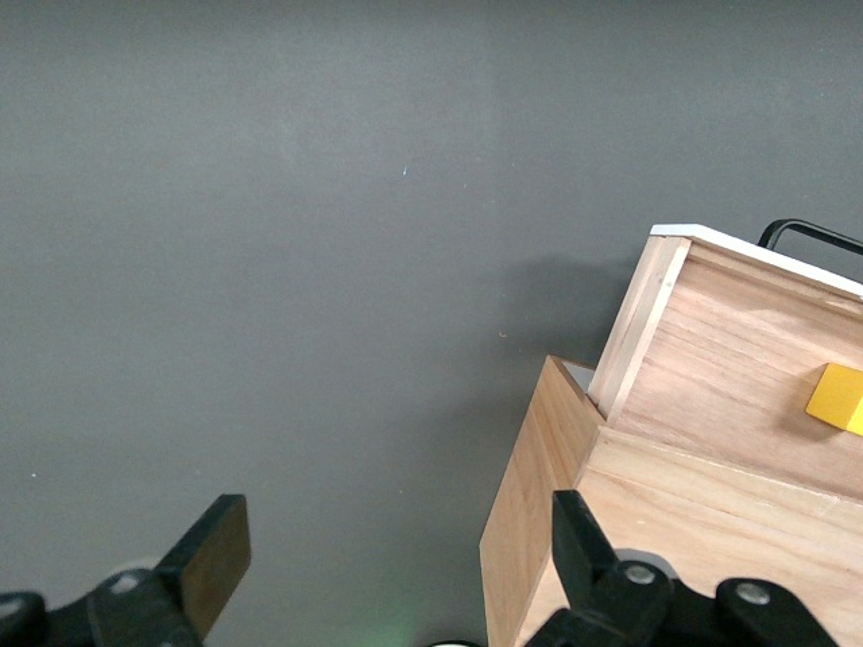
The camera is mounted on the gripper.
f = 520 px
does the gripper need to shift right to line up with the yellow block Yep
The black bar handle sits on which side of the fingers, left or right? Right
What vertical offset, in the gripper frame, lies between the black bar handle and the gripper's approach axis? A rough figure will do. 12 cm up
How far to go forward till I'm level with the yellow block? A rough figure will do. 26 cm
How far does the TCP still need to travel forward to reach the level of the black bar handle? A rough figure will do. 26 cm
